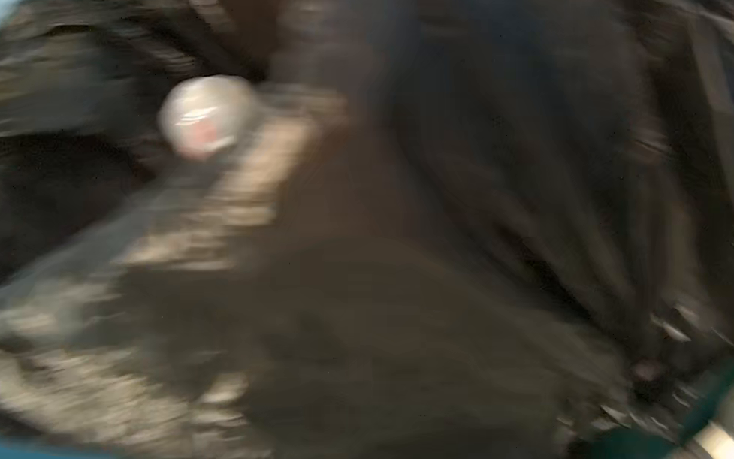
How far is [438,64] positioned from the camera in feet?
0.465

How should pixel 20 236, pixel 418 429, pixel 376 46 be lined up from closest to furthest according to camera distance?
1. pixel 376 46
2. pixel 418 429
3. pixel 20 236

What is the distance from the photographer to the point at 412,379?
8.07 inches

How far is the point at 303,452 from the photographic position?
0.717 ft

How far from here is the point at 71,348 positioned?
0.191 meters

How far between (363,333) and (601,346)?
0.108 meters

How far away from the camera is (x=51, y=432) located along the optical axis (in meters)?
0.218

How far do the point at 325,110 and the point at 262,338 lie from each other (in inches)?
3.18

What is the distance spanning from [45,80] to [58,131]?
0.111ft

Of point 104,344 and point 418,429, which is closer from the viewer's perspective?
point 104,344

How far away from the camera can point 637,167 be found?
26.2 centimetres

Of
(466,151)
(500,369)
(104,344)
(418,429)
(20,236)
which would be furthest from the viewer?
(20,236)

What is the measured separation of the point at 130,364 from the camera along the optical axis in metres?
0.188

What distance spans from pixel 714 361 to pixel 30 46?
18.89 inches

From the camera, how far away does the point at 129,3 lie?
40.5 cm

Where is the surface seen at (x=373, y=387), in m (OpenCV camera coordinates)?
(0.005, 0.056, 0.203)

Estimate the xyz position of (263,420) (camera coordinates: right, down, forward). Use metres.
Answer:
(-0.034, 0.063, 0.201)

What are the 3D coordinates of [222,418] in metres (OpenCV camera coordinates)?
(-0.046, 0.061, 0.198)

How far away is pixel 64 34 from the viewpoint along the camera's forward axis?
386 millimetres

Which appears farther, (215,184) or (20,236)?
(20,236)

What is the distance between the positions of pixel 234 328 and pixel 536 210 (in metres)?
0.108

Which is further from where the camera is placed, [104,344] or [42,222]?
[42,222]

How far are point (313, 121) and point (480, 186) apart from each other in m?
0.059
